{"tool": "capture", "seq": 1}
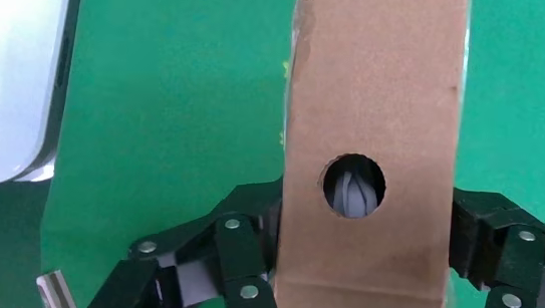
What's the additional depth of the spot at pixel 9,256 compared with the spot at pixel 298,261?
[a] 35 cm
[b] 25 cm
[b] 25 cm
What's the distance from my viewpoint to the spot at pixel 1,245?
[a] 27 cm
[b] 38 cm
[b] 38 cm
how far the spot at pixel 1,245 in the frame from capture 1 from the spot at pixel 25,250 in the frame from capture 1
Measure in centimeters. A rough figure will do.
2 cm.
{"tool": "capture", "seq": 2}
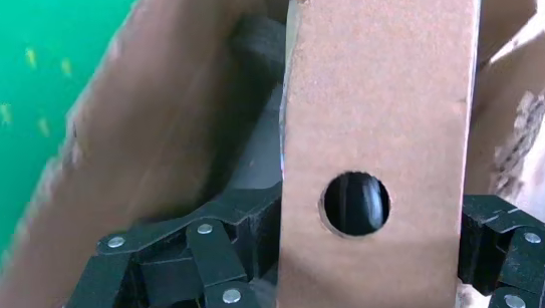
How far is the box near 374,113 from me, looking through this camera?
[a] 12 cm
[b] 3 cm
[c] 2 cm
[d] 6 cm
[a] 12 cm
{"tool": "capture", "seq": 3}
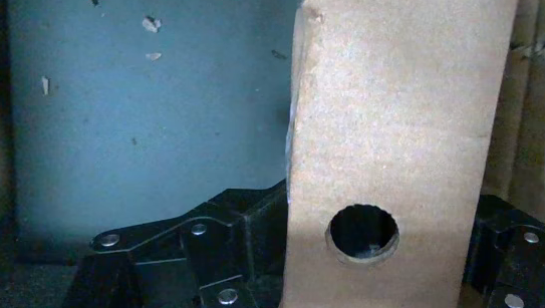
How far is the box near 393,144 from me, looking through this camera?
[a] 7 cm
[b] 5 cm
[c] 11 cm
[c] 11 cm
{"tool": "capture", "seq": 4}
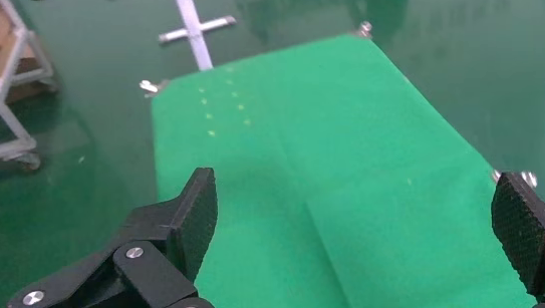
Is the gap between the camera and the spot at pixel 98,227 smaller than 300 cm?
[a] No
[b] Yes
[b] Yes
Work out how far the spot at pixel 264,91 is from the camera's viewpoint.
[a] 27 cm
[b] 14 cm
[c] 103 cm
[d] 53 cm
[c] 103 cm
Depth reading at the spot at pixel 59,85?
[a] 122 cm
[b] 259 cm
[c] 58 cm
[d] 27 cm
[b] 259 cm
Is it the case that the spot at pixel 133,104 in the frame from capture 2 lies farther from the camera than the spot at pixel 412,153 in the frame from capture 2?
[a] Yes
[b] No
[a] Yes
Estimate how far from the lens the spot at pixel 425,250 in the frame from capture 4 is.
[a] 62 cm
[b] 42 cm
[a] 62 cm
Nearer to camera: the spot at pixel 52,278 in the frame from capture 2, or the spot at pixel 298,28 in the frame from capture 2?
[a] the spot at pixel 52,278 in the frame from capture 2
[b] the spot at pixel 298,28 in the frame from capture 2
[b] the spot at pixel 298,28 in the frame from capture 2
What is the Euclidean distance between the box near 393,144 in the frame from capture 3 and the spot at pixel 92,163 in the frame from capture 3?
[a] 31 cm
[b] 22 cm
[b] 22 cm
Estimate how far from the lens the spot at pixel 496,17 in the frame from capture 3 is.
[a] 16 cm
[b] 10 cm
[b] 10 cm
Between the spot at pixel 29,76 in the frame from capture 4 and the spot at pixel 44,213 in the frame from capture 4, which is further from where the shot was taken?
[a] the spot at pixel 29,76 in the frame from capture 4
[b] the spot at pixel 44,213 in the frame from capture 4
[a] the spot at pixel 29,76 in the frame from capture 4
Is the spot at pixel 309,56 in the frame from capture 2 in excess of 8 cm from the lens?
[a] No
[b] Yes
[b] Yes
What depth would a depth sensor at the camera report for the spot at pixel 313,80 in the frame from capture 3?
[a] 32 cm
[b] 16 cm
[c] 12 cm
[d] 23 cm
[c] 12 cm
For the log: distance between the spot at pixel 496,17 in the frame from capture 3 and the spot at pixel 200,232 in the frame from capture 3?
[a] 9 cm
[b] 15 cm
[a] 9 cm
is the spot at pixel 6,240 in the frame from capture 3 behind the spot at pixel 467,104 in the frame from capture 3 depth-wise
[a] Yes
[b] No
[a] Yes
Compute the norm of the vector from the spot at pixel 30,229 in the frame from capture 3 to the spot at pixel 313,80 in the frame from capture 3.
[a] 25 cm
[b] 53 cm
[a] 25 cm
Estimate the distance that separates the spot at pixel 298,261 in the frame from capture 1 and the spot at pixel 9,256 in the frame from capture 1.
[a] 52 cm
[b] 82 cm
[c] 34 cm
[c] 34 cm
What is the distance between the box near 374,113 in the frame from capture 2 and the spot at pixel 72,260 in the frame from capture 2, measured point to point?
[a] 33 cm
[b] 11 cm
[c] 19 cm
[a] 33 cm
